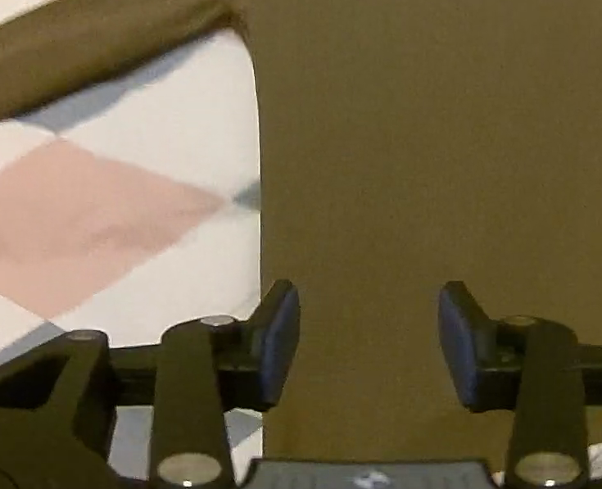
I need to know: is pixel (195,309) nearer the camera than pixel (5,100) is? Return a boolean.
true

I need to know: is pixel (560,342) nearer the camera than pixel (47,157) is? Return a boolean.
true

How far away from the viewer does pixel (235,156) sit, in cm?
39.0

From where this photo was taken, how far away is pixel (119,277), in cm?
36.1

